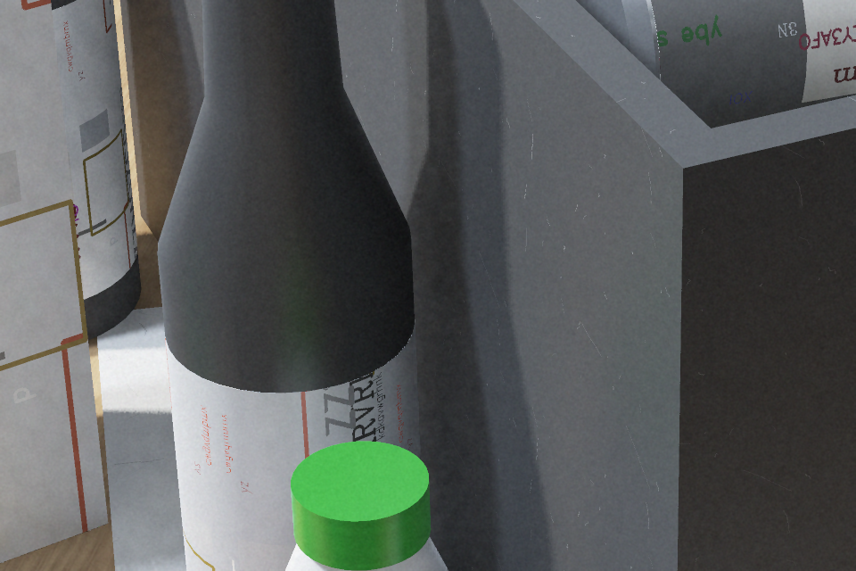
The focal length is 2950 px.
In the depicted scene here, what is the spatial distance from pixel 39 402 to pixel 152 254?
0.17 meters

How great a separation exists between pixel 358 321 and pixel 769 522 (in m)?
0.12

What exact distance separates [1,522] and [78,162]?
0.412ft

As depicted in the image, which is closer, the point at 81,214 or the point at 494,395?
the point at 494,395

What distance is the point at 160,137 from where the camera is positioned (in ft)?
3.07

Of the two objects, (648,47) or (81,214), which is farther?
(81,214)

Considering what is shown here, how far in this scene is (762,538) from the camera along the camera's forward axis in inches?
23.86

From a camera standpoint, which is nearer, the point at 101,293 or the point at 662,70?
the point at 662,70

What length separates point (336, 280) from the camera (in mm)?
672

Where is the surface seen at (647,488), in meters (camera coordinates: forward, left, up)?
(0.606, -0.045, -0.042)

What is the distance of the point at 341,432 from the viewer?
2.267 ft

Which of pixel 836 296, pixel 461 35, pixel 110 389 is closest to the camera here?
pixel 836 296

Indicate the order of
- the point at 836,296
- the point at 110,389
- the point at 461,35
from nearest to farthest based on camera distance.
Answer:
the point at 836,296
the point at 461,35
the point at 110,389

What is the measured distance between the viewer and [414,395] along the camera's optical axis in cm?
71.1

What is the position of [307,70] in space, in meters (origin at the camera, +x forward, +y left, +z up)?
(0.658, 0.027, 0.048)

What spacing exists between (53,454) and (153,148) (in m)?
0.16

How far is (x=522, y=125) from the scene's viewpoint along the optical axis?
0.63 metres

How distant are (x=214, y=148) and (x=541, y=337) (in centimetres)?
8.8

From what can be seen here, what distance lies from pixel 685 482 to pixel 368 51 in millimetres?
170

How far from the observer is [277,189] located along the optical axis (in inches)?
26.16

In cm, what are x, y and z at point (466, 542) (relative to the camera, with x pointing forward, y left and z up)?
(73.0, -1.0, -6.3)

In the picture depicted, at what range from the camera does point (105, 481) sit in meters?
0.86

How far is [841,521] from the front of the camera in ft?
2.01
